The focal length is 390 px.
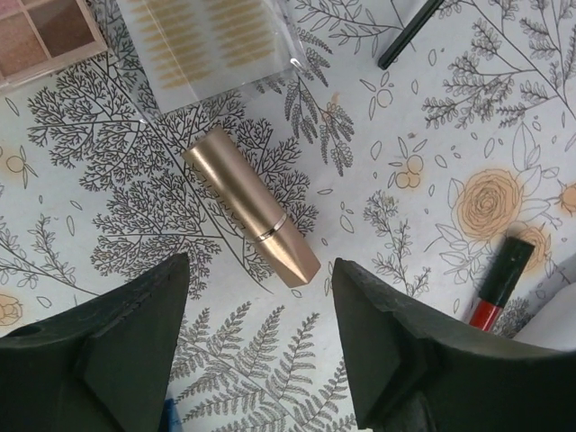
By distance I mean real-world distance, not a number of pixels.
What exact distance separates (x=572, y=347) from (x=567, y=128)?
0.12 meters

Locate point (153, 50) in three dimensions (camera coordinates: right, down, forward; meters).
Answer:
(-0.055, -0.067, 0.154)

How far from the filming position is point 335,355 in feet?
0.71

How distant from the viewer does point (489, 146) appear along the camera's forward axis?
205 mm

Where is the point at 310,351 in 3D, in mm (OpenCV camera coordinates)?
(12, 74, 211)

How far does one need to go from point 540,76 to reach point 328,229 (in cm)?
13.2

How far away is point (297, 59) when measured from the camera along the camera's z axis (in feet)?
0.56

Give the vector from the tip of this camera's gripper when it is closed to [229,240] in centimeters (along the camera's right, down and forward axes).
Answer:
(-1.6, -0.9, 3.5)

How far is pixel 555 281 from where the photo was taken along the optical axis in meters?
0.24

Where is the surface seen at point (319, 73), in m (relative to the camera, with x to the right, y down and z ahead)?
(0.014, -0.064, 0.174)

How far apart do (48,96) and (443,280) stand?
0.21m

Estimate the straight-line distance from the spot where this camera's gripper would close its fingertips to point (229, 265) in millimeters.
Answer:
42

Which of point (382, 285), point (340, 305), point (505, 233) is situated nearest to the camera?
point (382, 285)

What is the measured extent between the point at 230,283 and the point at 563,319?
179 mm

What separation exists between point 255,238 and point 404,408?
3.97 inches

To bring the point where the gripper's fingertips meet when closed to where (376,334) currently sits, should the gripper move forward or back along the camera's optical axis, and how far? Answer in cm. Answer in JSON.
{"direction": "back", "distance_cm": 5.2}

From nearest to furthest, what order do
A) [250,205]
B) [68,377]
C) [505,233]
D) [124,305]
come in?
1. [68,377]
2. [124,305]
3. [250,205]
4. [505,233]

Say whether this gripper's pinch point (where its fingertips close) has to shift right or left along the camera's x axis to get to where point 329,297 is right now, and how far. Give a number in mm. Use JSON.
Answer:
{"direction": "right", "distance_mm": 34}

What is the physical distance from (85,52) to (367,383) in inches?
5.97

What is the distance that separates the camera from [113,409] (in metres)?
0.08

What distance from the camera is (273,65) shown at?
6.56 inches

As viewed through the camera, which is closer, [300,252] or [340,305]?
[340,305]

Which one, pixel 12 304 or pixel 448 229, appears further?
pixel 448 229

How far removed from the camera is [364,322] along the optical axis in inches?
4.22

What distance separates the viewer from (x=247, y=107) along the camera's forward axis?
0.17m

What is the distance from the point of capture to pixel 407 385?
7.7cm
